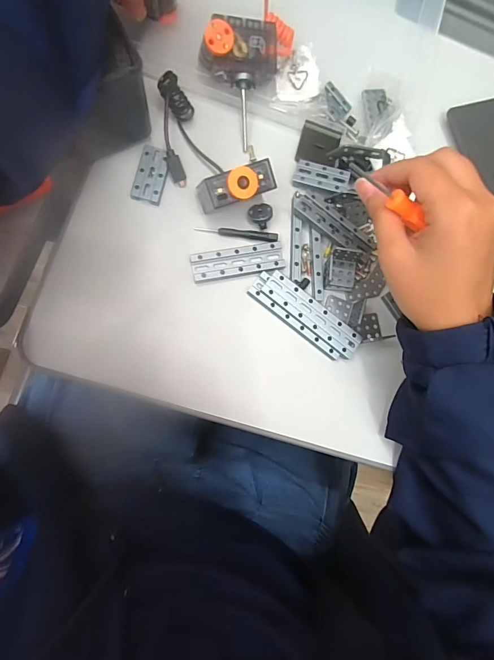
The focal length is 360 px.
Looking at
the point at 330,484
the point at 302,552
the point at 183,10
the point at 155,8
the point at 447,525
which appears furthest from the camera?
the point at 330,484

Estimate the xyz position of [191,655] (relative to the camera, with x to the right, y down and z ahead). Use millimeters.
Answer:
(-32, 187, 208)

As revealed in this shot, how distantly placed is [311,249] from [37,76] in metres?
0.222

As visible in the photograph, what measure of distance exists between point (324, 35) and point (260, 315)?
302mm

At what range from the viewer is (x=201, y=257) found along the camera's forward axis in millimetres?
303

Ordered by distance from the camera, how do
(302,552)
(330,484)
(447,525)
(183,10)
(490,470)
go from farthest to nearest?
(330,484) > (302,552) > (183,10) > (447,525) > (490,470)

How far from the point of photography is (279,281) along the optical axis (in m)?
0.308

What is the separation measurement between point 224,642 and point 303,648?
0.054 meters

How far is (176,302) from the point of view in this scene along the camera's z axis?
0.980 ft

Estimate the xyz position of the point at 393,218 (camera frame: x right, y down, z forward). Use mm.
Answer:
(97, -74, 239)

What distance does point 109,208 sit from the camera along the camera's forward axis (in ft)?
0.995

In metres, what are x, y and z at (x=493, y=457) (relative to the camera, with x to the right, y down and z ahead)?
(0.166, 0.086, 0.243)

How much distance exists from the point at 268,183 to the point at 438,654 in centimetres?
34.1

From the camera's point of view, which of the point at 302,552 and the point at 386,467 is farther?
the point at 302,552

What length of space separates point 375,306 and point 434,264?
0.113 metres

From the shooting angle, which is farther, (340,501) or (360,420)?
(340,501)

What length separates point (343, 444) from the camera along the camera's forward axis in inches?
12.38

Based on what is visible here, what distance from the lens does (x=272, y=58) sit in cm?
31.1

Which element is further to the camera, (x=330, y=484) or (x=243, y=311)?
(x=330, y=484)

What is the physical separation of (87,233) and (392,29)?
0.367m

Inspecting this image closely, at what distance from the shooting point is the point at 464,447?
9.56 inches

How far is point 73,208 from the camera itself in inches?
11.86

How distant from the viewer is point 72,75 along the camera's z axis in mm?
201
